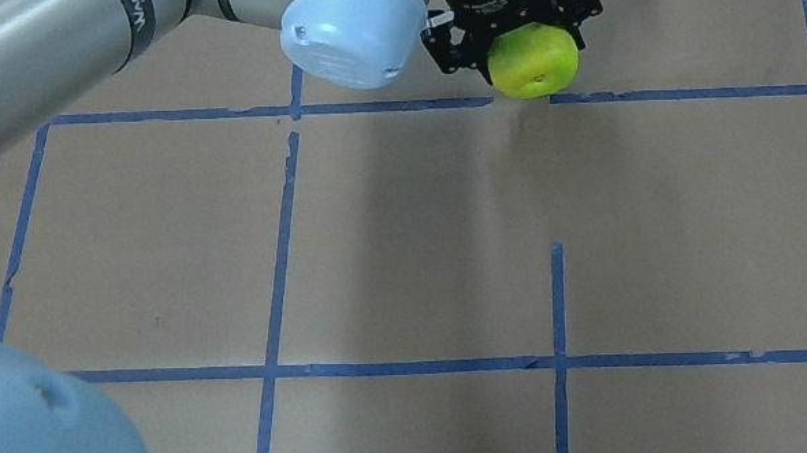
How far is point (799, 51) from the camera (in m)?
0.89
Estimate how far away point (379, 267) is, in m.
0.83
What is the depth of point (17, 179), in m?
0.88
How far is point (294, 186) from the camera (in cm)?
86.2
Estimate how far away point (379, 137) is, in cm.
87.6
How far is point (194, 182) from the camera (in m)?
0.87
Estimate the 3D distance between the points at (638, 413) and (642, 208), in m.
0.17
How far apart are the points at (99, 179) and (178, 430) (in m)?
0.24
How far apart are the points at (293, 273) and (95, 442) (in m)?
0.58
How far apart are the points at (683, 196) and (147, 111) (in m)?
0.51
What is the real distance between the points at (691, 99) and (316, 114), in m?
0.35
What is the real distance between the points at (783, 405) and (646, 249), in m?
0.17
